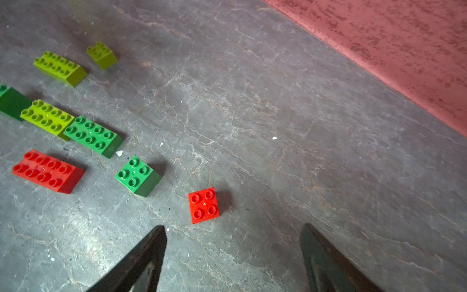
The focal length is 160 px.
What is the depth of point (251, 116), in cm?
29.0
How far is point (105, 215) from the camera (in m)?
0.209
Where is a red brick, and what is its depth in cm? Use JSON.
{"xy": [204, 205], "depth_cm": 18.9}
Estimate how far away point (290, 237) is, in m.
0.221
